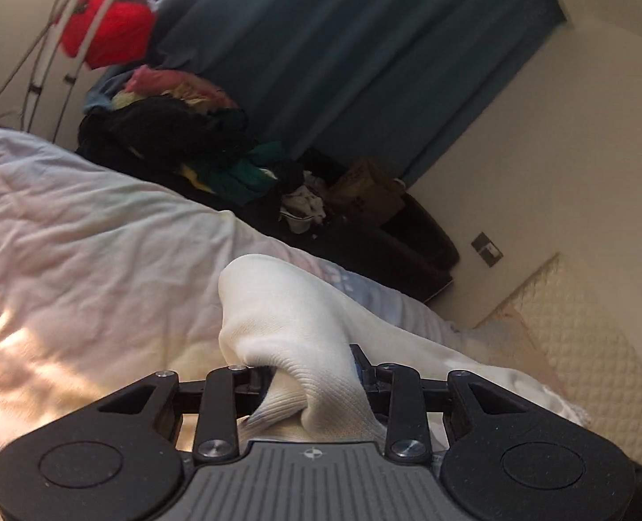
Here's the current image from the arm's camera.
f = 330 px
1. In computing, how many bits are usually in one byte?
Eight bits
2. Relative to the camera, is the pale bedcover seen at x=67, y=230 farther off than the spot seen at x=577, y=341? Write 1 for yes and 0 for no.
0
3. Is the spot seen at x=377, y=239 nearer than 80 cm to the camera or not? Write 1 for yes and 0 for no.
0
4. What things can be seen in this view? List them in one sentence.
There is a black gripper, a white fabric item, a pale bedcover, a heap of clothes, a blue curtain, a wall plate, a quilted cream surface and something bright red near some poles.
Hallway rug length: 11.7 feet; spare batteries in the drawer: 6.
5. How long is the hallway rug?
The hallway rug is 11.7 feet long.
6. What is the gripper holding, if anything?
It is holding a piece of white fabric with a ribbed part, which looks like a sock.
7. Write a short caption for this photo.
A black gripper pinches a white cloth item above a pale bed in a dim bedroom.
